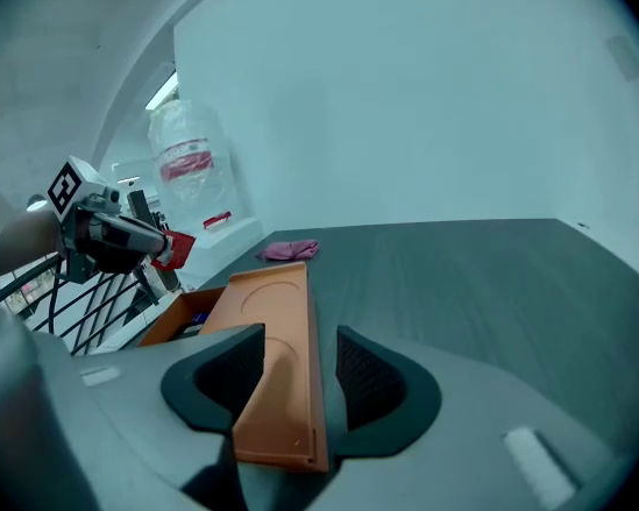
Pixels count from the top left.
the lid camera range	16.0 centimetres.
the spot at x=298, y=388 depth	11.0 centimetres.
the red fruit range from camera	Not found.
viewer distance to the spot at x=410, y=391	4.5 centimetres.
